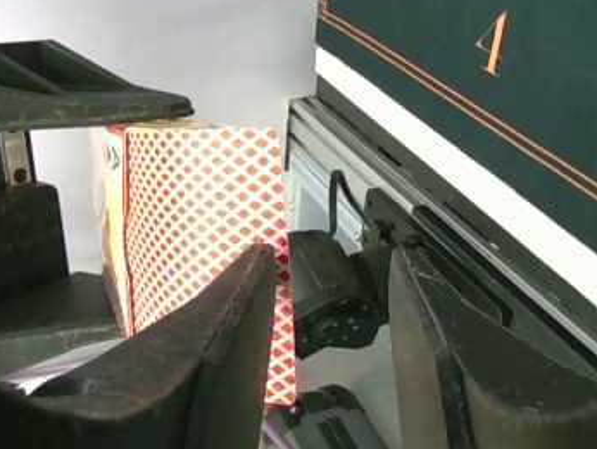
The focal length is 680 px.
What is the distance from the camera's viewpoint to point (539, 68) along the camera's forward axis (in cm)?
41.4

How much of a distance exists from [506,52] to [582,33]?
0.222 feet

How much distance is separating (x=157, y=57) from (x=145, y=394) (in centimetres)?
65.1

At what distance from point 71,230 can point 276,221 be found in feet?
2.028

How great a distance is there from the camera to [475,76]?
474 mm

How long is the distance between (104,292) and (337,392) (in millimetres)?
536

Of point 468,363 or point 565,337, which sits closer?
point 468,363

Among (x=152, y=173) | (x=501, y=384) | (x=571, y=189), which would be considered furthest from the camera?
(x=571, y=189)

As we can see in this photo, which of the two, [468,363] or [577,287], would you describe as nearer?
[468,363]

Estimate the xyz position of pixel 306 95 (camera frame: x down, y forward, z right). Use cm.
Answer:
(-14.8, 77.2, 1.0)

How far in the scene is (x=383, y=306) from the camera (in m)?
0.528

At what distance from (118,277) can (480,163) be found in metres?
0.343

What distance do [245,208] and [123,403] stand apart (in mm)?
94

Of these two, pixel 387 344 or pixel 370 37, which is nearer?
pixel 370 37

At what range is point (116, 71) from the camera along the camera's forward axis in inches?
26.46

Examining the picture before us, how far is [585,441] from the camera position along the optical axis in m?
0.042

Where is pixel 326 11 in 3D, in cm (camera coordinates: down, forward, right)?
(-21.3, 66.6, 2.9)

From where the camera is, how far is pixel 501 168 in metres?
0.467

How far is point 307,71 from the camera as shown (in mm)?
755

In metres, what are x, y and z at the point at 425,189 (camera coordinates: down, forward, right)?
(-0.030, 0.568, 0.107)

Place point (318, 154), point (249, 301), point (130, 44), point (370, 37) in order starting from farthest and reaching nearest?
point (318, 154), point (130, 44), point (370, 37), point (249, 301)

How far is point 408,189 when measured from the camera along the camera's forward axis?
59.6cm

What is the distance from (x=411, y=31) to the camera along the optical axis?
53.7 cm
